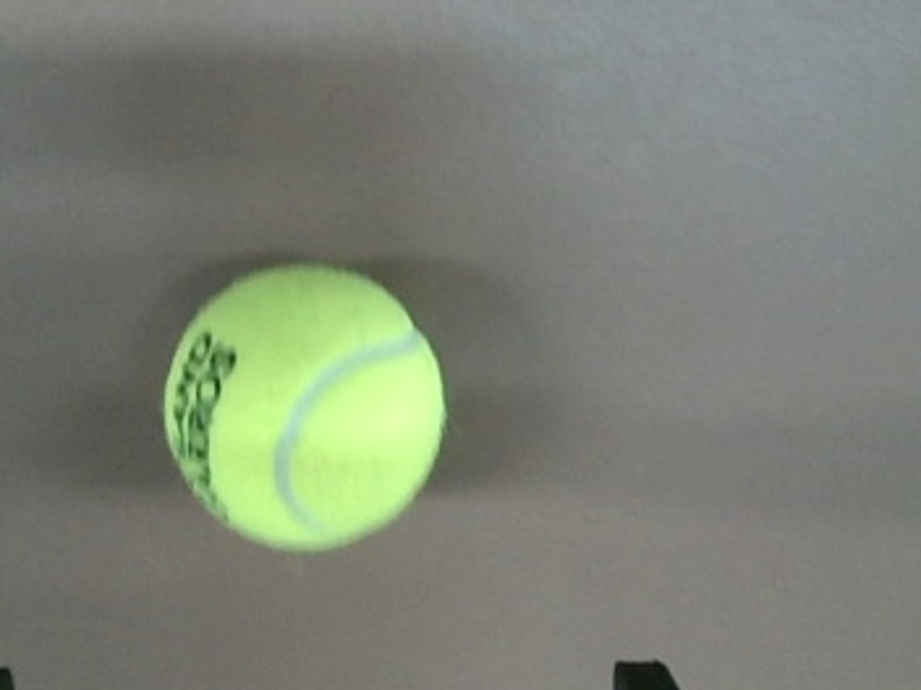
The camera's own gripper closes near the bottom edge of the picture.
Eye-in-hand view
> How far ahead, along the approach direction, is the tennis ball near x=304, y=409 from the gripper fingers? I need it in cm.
around 5.0 centimeters
